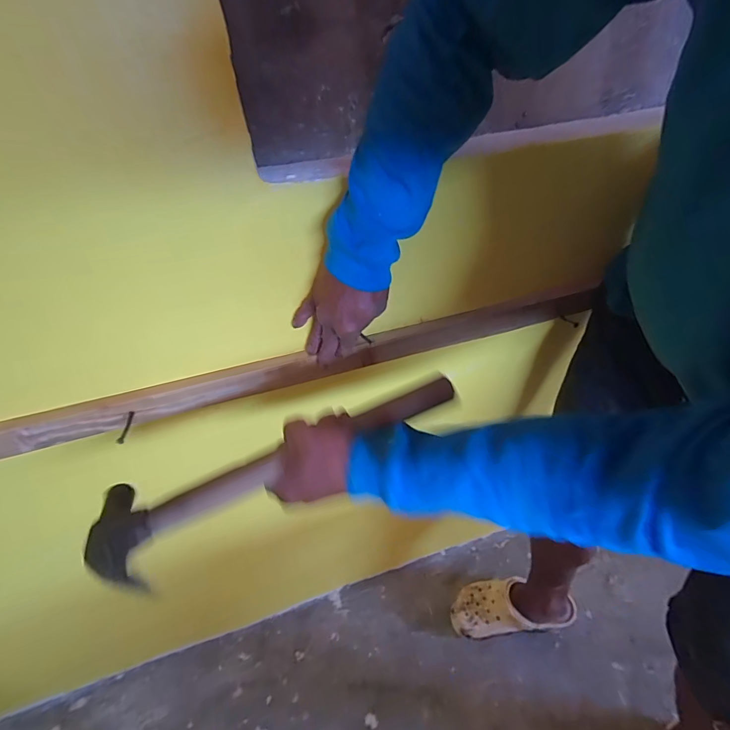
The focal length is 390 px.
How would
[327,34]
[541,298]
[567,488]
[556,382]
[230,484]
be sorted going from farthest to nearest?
[556,382], [541,298], [327,34], [230,484], [567,488]

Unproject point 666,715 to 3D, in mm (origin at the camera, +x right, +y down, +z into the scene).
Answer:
(548, 638, 708)

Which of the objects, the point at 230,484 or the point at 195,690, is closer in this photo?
the point at 230,484

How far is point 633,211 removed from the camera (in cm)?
54.9

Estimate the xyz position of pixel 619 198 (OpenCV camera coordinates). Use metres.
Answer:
(0.353, -0.232, 0.541)

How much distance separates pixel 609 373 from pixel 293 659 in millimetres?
844

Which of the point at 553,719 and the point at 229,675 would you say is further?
the point at 229,675

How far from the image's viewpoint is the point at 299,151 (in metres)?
0.486

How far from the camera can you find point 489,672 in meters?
0.795

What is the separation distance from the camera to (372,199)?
1.116 ft

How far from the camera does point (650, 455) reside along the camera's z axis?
0.235 m

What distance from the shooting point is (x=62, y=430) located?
43.4cm

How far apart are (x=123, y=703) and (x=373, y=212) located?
1051mm

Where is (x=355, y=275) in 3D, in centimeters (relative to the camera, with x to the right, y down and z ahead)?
(-0.9, -8.4, 36.9)

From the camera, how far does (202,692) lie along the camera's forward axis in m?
0.798

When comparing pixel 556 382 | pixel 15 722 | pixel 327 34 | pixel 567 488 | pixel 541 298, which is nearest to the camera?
pixel 567 488

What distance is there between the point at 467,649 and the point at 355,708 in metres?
0.255

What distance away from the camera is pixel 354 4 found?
42.9cm

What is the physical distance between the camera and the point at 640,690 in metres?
0.744

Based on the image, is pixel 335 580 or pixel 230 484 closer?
pixel 230 484

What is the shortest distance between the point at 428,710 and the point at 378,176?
3.100 ft

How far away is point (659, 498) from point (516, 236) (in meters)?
0.446

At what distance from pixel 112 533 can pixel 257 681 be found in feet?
2.339
